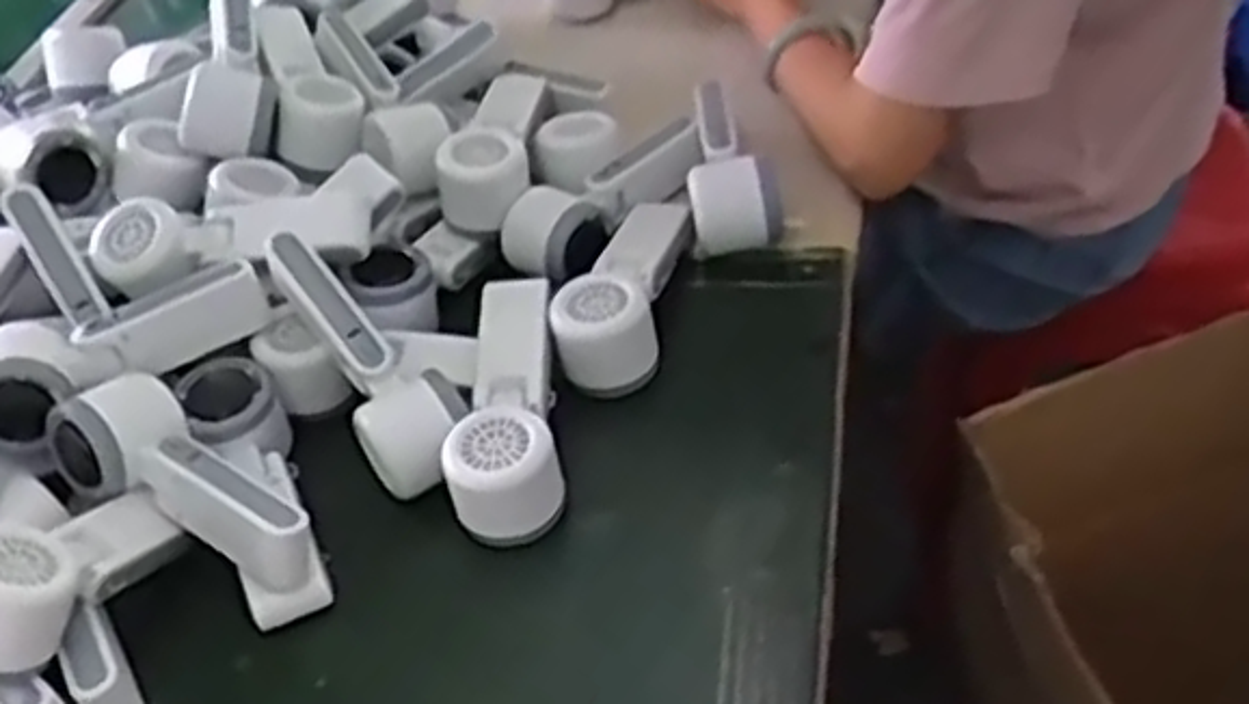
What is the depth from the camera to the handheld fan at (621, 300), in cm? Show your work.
Opposite edges: (641, 203), (592, 396)
Physical size parallel to the image plane ≈ 12.2 cm
Apparent size = √((641 - 592)² + (396 - 203)²) = 199 px
Focal length ≈ 1270 px
Distance = focal length · physical size / apparent size = 1270 · 12.2 / 199 = 77.9 cm
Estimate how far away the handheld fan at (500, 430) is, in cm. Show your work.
Opposite edges: (488, 283), (510, 546)
Physical size parallel to the image plane ≈ 14.8 cm
Apparent size = √((510 - 488)² + (546 - 283)²) = 264 px
Distance = focal length · physical size / apparent size = 1270 · 14.8 / 264 = 71.2 cm
